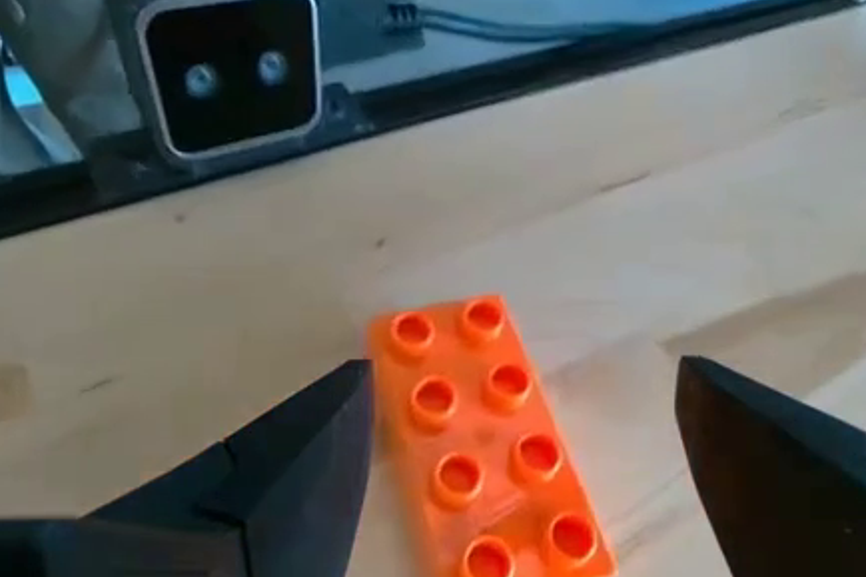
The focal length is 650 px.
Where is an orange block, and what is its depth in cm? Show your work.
Position in the image: (513, 552)
Edge pixels: (402, 482), (561, 437)
Apparent size = √((561 − 402)² + (482 − 437)²) = 165 px
Actual size ≈ 3.2 cm
Distance from the camera = focal length × actual size / apparent size = 650 × 3.2 / 165 = 12.6 cm
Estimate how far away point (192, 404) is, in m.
0.142
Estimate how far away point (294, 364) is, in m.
0.152
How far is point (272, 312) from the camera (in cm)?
16.0
